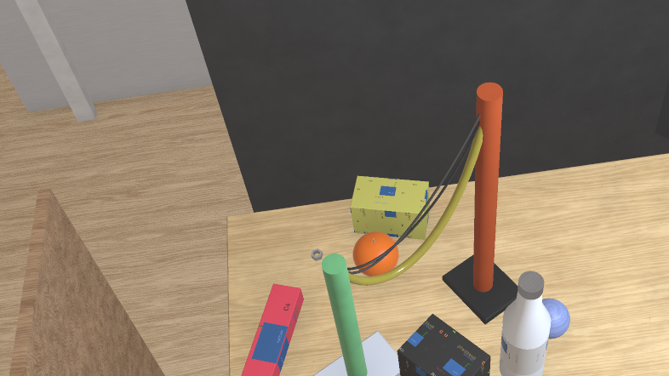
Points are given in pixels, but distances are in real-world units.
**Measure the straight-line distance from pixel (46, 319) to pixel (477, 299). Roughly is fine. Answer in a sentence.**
The direct distance between pixel (46, 319) and pixel (477, 299) works out to 0.6m.

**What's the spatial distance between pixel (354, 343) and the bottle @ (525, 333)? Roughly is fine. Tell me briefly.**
Pixel (354, 343) and the bottle @ (525, 333) are 0.2m apart.

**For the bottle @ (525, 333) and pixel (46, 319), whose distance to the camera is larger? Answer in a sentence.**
Of the bottle @ (525, 333) and pixel (46, 319), the one with the larger depth is pixel (46, 319).

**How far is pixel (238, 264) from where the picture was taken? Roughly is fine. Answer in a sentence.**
The distance from the camera to pixel (238, 264) comes out to 1.4m.

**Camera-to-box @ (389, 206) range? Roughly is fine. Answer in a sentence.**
In this image, the depth of the box @ (389, 206) is roughly 1.3m.

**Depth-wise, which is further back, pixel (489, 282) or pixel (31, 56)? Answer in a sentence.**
Between pixel (489, 282) and pixel (31, 56), the object deeper in the scene is pixel (31, 56).

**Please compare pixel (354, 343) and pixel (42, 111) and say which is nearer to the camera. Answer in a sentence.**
Between pixel (354, 343) and pixel (42, 111), the one more in the foreground is pixel (354, 343).

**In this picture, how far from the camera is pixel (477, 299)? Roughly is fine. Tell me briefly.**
Judging by eye, pixel (477, 299) is 1.3m from the camera.

